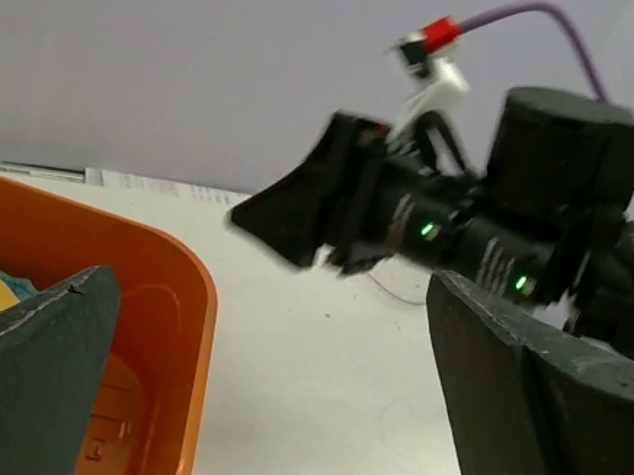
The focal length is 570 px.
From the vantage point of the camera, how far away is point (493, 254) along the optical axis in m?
0.307

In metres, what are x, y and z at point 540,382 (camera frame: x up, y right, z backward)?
(-0.021, 0.032, -0.085)

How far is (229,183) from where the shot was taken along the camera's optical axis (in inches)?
35.33

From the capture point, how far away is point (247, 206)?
14.91 inches

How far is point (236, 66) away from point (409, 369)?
462 millimetres

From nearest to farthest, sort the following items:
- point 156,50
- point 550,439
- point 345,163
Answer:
1. point 550,439
2. point 345,163
3. point 156,50

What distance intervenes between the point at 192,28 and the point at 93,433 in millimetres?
491

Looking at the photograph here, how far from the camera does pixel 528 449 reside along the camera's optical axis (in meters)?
0.089

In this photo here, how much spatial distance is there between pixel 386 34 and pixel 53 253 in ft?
1.828

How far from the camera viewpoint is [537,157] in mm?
279

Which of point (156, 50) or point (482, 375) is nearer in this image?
point (482, 375)

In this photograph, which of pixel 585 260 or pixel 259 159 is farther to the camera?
pixel 259 159

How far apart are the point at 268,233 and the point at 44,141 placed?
1.679 feet

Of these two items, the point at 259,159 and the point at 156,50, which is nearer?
the point at 156,50

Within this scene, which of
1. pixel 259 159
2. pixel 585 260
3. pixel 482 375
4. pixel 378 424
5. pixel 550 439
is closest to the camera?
pixel 550 439

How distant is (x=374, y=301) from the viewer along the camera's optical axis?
0.827 meters

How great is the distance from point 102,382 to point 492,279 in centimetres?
36.0

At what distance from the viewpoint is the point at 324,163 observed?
337 mm

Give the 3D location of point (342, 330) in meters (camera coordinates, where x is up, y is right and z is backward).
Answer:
(-0.120, 0.032, -0.746)

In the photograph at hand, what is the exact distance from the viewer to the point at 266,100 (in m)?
0.817

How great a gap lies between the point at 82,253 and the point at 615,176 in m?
0.394

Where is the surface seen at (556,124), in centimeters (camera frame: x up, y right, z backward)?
(5.3, 11.2, -27.0)

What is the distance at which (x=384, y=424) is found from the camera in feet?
2.132
